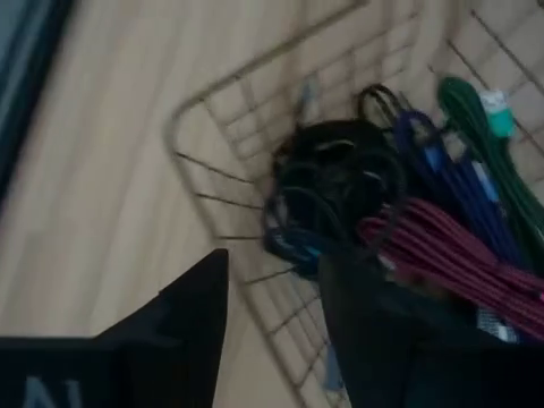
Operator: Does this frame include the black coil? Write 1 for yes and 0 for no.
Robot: 1
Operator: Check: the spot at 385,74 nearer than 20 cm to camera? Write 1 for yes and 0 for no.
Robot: 0
